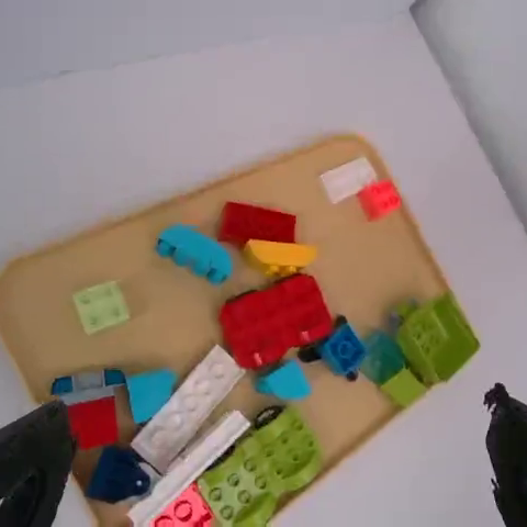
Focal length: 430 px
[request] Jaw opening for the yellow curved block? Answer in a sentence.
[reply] The breadth of the yellow curved block is about 2.7 cm.
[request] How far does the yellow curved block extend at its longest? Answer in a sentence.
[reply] The object referred to as the yellow curved block is roughly 5.5 cm long.
